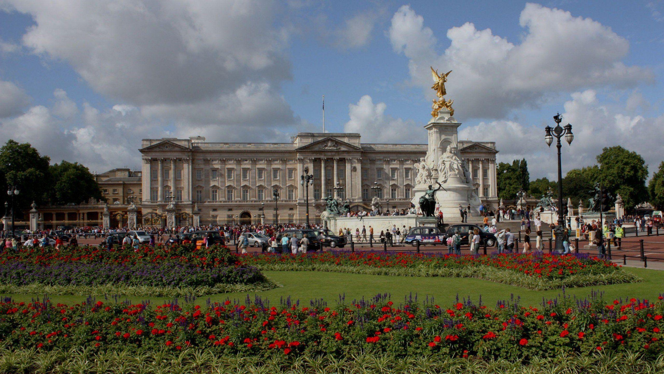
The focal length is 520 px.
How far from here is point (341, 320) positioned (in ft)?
23.0

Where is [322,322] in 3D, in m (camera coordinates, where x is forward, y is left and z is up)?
(6.98, 0.12, -1.82)

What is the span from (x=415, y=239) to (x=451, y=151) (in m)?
15.2

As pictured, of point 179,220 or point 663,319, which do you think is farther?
point 179,220

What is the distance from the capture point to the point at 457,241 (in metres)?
20.5

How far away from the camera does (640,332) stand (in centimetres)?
640

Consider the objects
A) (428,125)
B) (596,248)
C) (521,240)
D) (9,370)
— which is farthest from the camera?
(428,125)

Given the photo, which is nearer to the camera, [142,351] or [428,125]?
[142,351]

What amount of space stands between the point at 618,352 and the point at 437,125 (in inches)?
1447

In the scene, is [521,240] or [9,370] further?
[521,240]

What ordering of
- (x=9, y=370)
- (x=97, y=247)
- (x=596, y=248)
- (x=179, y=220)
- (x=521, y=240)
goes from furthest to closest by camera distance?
(x=179, y=220) → (x=521, y=240) → (x=596, y=248) → (x=97, y=247) → (x=9, y=370)

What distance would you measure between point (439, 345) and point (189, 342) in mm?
3214

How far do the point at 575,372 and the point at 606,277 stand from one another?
747cm

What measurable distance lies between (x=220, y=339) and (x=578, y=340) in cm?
451

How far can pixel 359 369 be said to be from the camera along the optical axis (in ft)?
20.3

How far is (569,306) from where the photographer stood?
23.2ft

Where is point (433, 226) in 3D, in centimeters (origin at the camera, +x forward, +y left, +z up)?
(2953, -576, -225)

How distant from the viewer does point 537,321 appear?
6.70 metres

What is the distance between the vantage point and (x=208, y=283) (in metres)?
12.1

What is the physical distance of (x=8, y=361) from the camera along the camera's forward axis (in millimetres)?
6508

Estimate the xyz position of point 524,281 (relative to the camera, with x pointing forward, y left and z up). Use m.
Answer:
(12.22, -4.54, -2.22)

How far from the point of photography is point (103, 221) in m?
66.1

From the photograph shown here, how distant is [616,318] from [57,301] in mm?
10386
